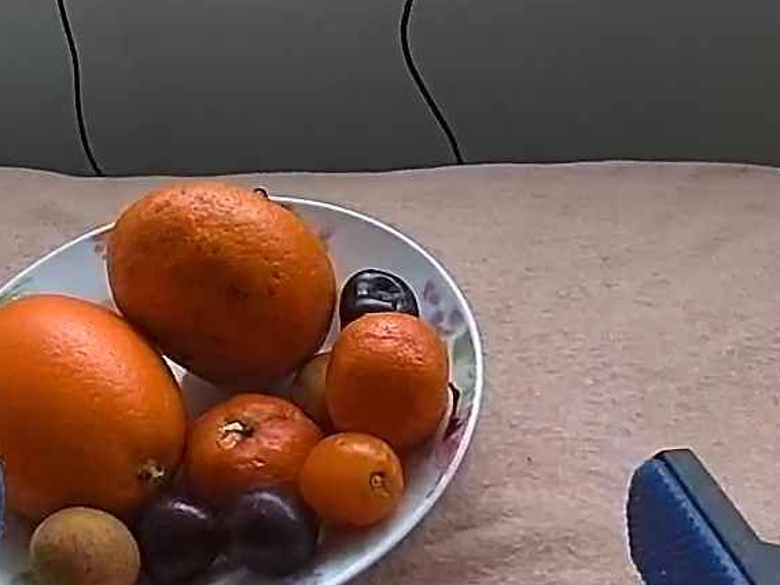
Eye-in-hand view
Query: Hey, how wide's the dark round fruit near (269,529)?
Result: 24 mm
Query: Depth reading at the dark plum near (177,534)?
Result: 207 mm
